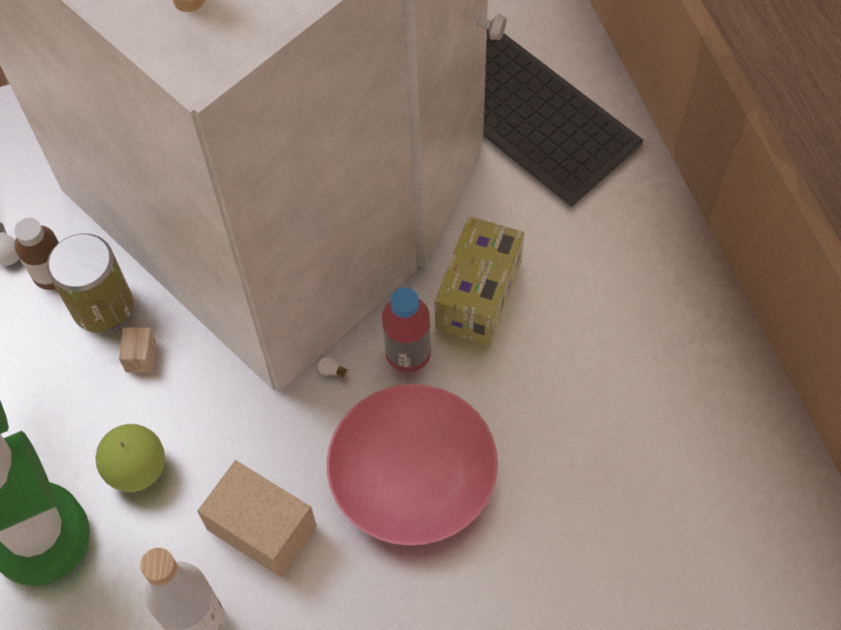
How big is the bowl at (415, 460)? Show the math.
True span ≈ 18.2 cm
Endpoints: (353, 523), (471, 405)
Apparent span = √((471 − 353)² + (523 − 405)²) = 167 px
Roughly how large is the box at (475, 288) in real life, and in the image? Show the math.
True span ≈ 13.5 cm
Endpoints: (458, 336), (498, 225)
Apparent span = √((498 − 458)² + (336 − 225)²) = 118 px
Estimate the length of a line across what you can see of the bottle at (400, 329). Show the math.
True span ≈ 5.1 cm
Endpoints: (383, 330), (430, 328)
Apparent span = √((430 − 383)² + (330 − 328)²) = 47 px
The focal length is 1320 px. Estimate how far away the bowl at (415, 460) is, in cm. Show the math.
Depth = focal length × true span / apparent span = 1320 × 18.2 / 167 = 143.9 cm
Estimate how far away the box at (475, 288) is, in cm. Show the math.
Depth = focal length × true span / apparent span = 1320 × 13.5 / 118 = 151.0 cm
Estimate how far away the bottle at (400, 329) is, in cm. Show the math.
Depth = focal length × true span / apparent span = 1320 × 5.1 / 47 = 143.2 cm
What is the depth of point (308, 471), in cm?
145.1
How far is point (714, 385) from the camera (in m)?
1.488
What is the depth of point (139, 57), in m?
1.049
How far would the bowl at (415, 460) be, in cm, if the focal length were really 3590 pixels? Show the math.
Depth = focal length × true span / apparent span = 3590 × 18.2 / 167 = 391.2 cm
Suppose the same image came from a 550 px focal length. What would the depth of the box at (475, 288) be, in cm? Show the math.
Depth = focal length × true span / apparent span = 550 × 13.5 / 118 = 62.9 cm
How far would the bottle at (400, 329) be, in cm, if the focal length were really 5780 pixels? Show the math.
Depth = focal length × true span / apparent span = 5780 × 5.1 / 47 = 627.2 cm
